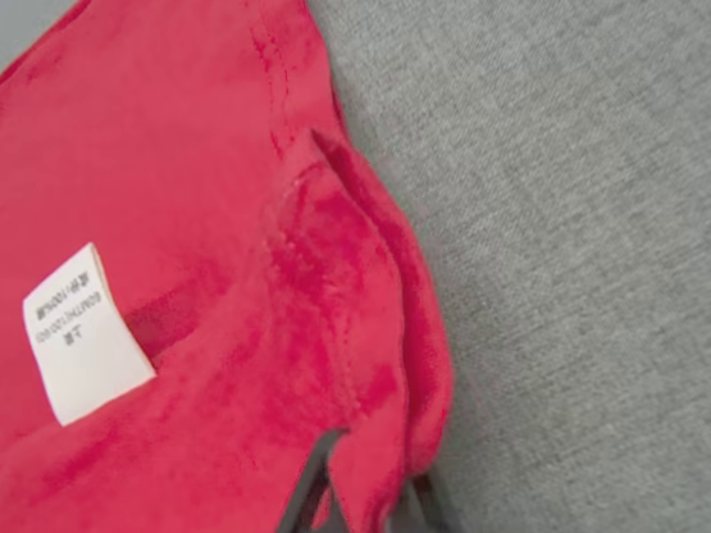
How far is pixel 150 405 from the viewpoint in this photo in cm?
12.7

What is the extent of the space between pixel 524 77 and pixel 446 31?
2.6cm

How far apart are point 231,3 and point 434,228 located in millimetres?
105

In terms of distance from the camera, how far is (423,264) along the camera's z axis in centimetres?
11.5

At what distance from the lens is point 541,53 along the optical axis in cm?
13.8

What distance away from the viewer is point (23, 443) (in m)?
0.14

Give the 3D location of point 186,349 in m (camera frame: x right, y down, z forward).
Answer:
(-0.035, 0.017, 0.131)

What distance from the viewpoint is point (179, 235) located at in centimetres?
15.7

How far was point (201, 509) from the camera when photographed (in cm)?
11.6

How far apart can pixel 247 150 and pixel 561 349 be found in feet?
0.29

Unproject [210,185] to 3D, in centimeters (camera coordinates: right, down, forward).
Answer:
(-3.5, -1.9, 16.0)

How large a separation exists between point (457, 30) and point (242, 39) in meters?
0.06

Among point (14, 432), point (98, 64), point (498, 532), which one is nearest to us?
point (498, 532)

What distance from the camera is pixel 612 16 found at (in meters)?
0.14

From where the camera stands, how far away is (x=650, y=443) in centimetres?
9.6

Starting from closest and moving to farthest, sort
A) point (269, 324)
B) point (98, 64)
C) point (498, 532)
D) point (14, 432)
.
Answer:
point (498, 532), point (269, 324), point (14, 432), point (98, 64)

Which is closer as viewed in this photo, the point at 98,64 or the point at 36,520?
the point at 36,520

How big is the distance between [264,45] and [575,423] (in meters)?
0.13

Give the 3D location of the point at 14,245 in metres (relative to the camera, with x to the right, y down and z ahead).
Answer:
(-0.104, -0.006, 0.196)

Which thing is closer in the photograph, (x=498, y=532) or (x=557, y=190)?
(x=498, y=532)

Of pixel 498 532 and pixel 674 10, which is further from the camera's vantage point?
pixel 674 10

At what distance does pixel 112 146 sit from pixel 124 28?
54mm

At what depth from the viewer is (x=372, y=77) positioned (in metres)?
0.16
